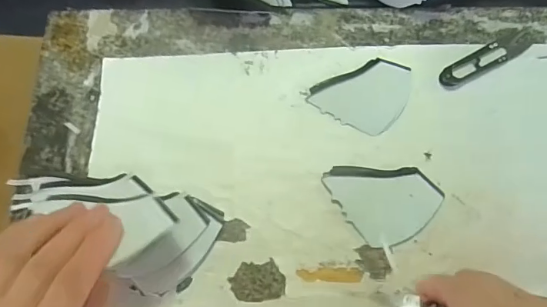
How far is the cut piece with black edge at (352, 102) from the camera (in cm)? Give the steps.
Opposite edges: (305, 97), (409, 96)
Physical size ≈ 9.3 cm
Size in pixels = √((409 - 305)² + (97 - 96)²) = 104 px
Focal length ≈ 440 px
Depth = focal length × physical size / size in pixels = 440 × 9.3 / 104 = 39.3 cm
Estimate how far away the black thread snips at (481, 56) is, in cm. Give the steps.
Opposite edges: (441, 86), (532, 31)
Physical size ≈ 9.9 cm
Size in pixels = √((532 - 441)² + (86 - 31)²) = 106 px
Depth = focal length × physical size / size in pixels = 440 × 9.9 / 106 = 41.1 cm
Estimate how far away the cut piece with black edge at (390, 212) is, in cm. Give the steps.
Opposite edges: (328, 192), (444, 193)
Physical size ≈ 9.6 cm
Size in pixels = √((444 - 328)² + (193 - 192)²) = 116 px
Depth = focal length × physical size / size in pixels = 440 × 9.6 / 116 = 36.4 cm
